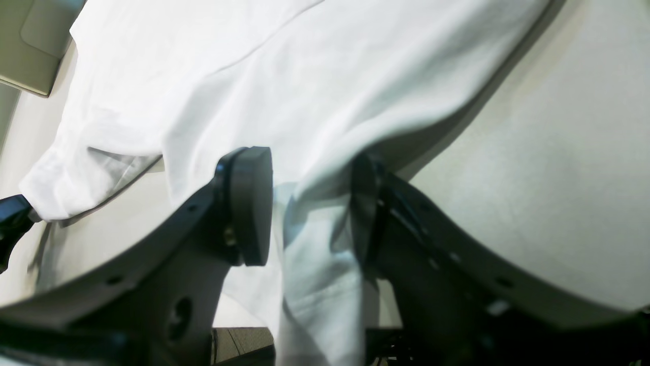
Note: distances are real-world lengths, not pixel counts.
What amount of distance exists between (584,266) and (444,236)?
0.051 meters

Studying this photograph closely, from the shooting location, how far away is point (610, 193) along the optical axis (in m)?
0.081

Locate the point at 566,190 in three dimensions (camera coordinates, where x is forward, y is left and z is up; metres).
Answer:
(0.086, -0.075, -0.002)

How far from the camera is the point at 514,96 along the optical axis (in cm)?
10.0

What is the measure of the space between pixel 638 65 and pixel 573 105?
2.0cm

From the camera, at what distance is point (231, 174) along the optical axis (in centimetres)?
8.5

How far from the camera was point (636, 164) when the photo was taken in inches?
3.09

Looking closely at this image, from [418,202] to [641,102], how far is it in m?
0.074

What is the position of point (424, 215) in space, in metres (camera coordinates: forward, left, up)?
(0.073, -0.026, -0.009)

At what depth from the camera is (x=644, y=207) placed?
7.6cm

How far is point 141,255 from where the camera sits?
0.062 m

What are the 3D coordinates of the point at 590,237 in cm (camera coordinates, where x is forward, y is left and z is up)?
(8.1, -7.8, -1.6)

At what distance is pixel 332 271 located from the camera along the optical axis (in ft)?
0.340

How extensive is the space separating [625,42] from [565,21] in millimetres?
19

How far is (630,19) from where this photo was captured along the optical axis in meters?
0.086

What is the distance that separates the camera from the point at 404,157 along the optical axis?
0.108 meters

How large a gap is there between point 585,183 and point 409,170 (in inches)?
2.09

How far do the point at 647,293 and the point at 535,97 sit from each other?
0.065 meters
